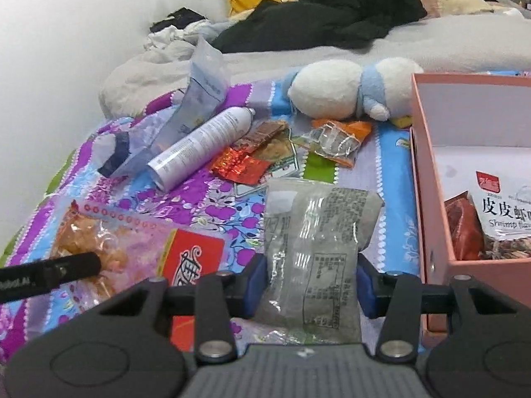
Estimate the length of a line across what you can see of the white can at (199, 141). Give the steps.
Actual span ~ 5.7 cm
Endpoints: (192, 131), (212, 158)
Apparent span = sqrt((212 - 192)**2 + (158 - 131)**2) = 34 px
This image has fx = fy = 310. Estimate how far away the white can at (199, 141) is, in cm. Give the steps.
Distance = focal length * actual span / apparent span = 310 * 5.7 / 34 = 52.0 cm
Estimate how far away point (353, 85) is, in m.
0.467
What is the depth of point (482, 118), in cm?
38.8
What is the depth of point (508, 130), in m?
0.386
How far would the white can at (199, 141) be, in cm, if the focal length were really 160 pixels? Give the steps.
Distance = focal length * actual span / apparent span = 160 * 5.7 / 34 = 26.8 cm
